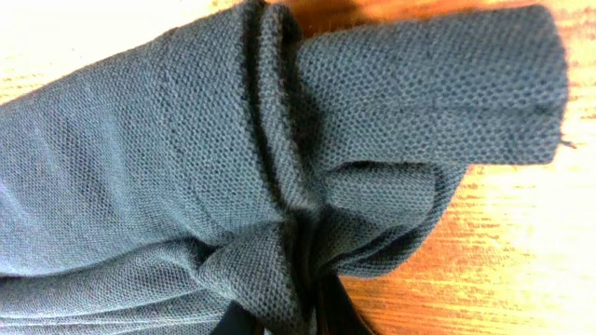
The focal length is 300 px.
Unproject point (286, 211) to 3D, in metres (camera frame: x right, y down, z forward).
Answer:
(-0.002, 0.011, 0.075)

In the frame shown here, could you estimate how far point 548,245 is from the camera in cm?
7.3

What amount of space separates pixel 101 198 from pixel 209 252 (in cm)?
3.6

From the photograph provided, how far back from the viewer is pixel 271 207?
0.240 ft

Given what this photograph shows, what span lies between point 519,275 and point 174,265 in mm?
98

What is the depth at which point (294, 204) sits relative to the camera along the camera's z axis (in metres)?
0.07

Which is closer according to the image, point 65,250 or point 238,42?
point 238,42

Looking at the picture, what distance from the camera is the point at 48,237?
102mm

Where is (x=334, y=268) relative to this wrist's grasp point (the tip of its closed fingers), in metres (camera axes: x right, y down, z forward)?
(0.012, -0.006, -0.008)

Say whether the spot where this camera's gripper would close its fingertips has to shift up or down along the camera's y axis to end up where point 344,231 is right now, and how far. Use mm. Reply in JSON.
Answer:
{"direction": "up", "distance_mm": 18}

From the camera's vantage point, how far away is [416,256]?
8.5cm

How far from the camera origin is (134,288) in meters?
0.10

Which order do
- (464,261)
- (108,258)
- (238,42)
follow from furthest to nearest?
(108,258)
(464,261)
(238,42)

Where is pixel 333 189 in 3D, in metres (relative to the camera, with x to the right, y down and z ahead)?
(0.010, 0.006, 0.075)

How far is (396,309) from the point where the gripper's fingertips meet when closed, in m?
0.04

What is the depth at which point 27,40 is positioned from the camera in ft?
0.28

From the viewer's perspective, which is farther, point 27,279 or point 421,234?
point 27,279

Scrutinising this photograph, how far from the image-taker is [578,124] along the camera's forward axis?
6.0 centimetres

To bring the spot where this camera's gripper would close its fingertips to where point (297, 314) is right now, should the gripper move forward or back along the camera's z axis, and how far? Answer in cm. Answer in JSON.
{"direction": "back", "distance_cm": 3.3}

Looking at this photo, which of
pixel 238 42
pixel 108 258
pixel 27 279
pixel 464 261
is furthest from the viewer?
pixel 27 279

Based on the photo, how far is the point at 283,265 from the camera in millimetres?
72

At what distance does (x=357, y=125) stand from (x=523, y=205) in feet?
0.14

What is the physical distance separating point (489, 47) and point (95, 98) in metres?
0.09

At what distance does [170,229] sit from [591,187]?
10.5 centimetres

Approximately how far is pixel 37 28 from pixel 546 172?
0.441ft

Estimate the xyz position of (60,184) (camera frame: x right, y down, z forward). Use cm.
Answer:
(-7.2, 0.5, 9.1)
